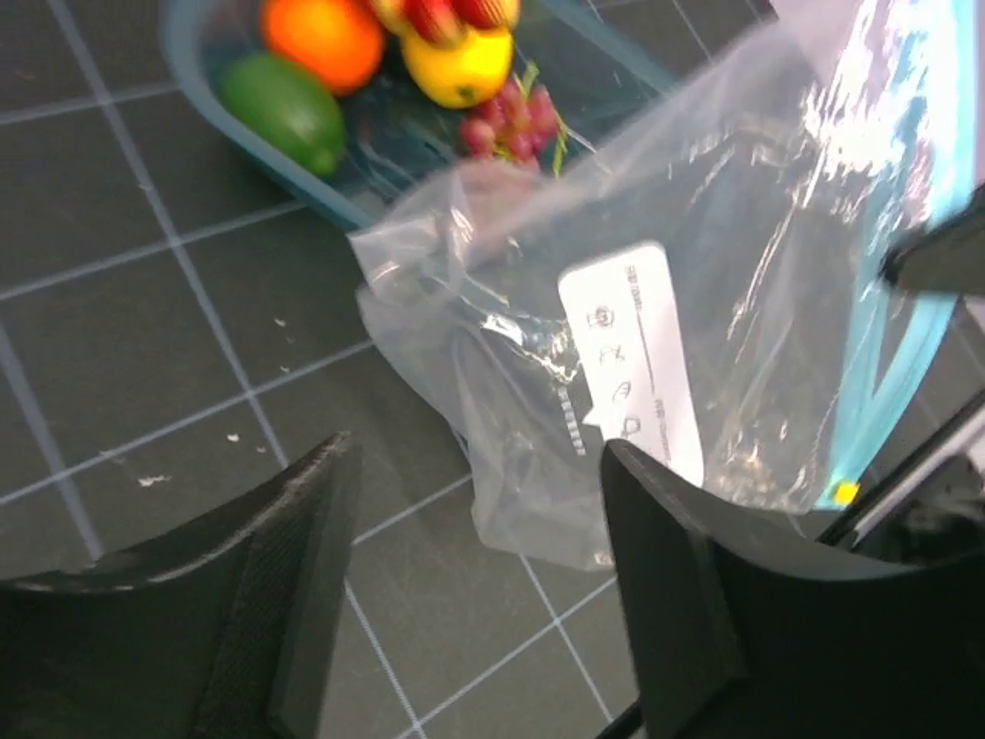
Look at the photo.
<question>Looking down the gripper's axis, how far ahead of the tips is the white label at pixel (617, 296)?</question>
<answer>About 86 mm, forward only.</answer>
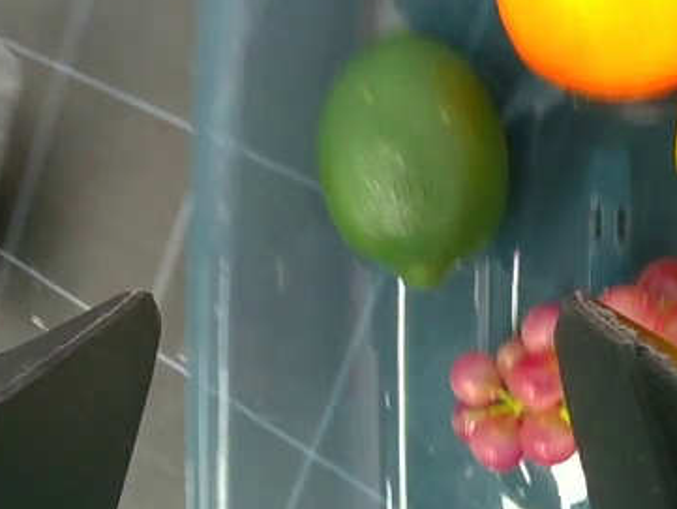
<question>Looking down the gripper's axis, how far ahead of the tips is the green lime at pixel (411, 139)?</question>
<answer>About 90 mm, forward only.</answer>
